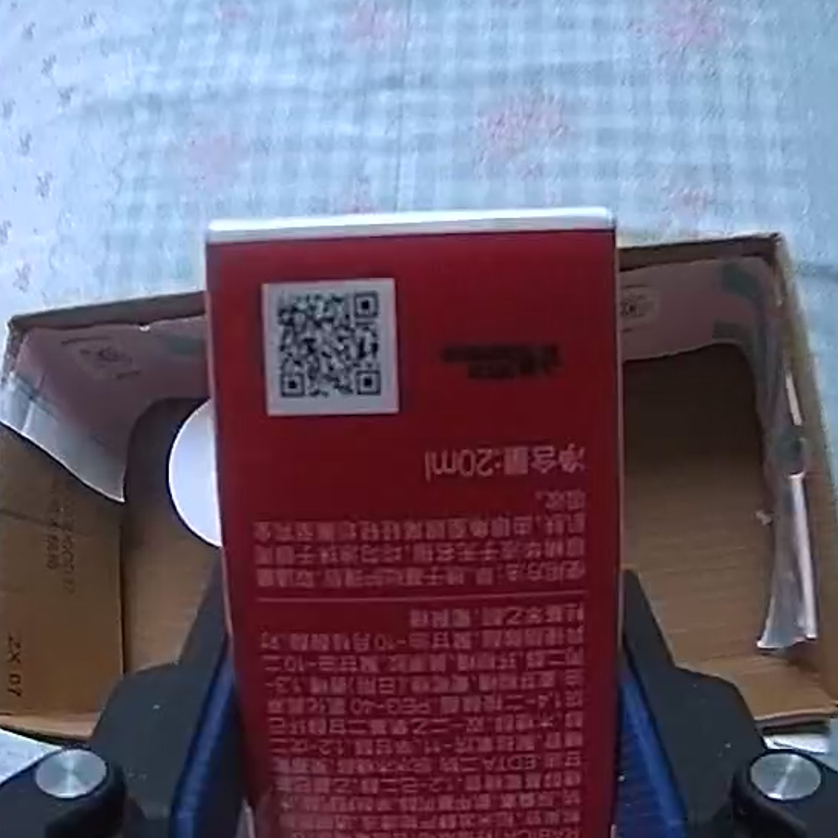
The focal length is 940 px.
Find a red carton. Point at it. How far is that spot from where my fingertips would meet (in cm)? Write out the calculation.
Where the fingertips would meet: pixel (427, 615), depth ≈ 12.9 cm
Red carton: pixel (413, 378), depth ≈ 8.2 cm
Forward = object depth - fingertip depth = 8.2 - 12.9 = -4.7 cm
Right of the fingertips ≈ -0.2 cm
Down from the fingertips ≈ -3.5 cm
Distance = sqrt(forward^2 + right^2 + down^2) = sqrt((-4.7)^2 + (-0.2)^2 + (-3.5)^2) = 5.9 cm
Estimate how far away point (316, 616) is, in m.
0.085
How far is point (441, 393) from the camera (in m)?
0.082
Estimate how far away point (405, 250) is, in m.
0.080
